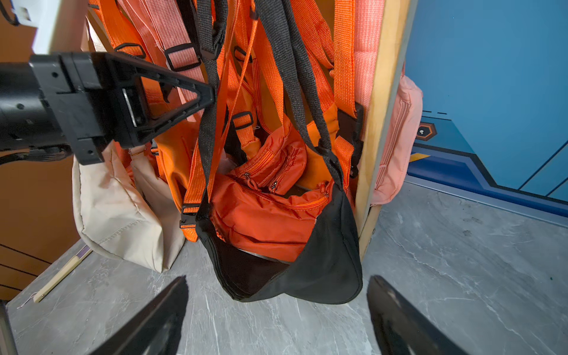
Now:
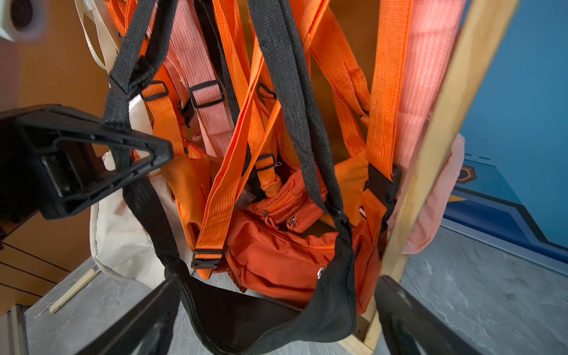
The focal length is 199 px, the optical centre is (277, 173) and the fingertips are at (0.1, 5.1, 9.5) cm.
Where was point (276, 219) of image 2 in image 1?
[258, 182]
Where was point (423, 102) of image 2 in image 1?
[375, 38]
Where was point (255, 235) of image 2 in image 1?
[240, 196]
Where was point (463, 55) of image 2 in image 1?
out of view
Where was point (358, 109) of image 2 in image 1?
[326, 62]
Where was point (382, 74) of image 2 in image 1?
[340, 14]
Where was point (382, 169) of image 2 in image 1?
[347, 109]
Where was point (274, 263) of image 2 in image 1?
[259, 222]
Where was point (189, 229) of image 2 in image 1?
[175, 185]
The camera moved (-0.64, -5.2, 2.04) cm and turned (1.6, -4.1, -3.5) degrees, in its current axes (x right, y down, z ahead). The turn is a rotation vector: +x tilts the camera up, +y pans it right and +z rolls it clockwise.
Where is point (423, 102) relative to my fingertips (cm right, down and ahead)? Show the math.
Match in image 1: (375, 38)
Lens distortion: small, but non-square pixels can throw off triangulation
Depth by eye ≈ 15.4 cm
Right of the camera ≈ 11.3 cm
Down from the camera ≈ -5.1 cm
Offset = (right, down, depth) - fingertips = (11.3, -5.1, 15.4) - (0.1, 5.1, 9.5) = (11.2, -10.2, 5.9) cm
Is that point where the fingertips would close? no
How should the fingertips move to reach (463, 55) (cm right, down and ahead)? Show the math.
Match in image 1: out of view, so can't triangulate
Depth by eye ≈ 10.6 cm
Right of the camera ≈ 9.9 cm
Down from the camera ≈ -5.9 cm
Offset = (right, down, depth) - fingertips = (9.9, -5.9, 10.6) - (0.1, 5.1, 9.5) = (9.8, -11.0, 1.1) cm
Is that point where the fingertips would close? no
